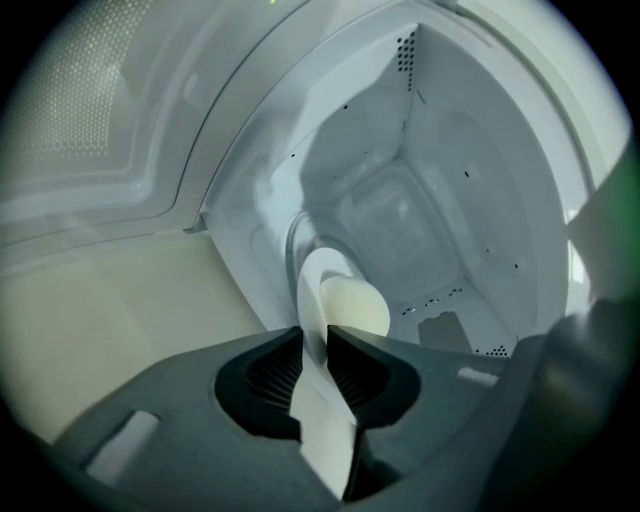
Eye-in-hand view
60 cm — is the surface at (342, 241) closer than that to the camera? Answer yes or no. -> Yes
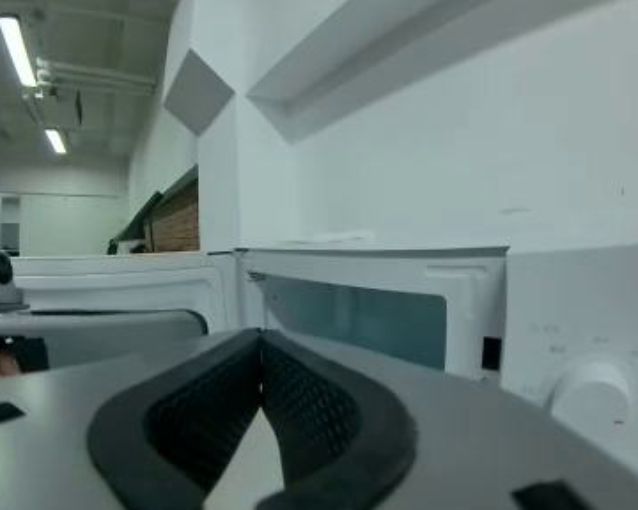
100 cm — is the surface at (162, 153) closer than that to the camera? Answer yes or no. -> No
